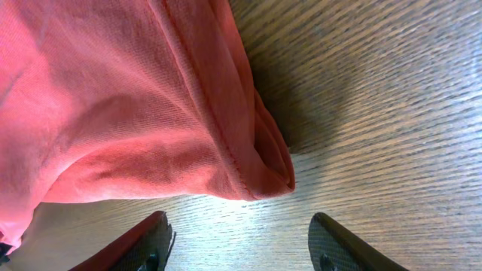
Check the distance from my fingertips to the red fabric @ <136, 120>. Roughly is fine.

0.06 m from the fingertips.

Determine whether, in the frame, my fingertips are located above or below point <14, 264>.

The fingertips appear above point <14, 264> in the frame.

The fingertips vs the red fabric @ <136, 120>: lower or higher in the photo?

The fingertips are lower in the photo.

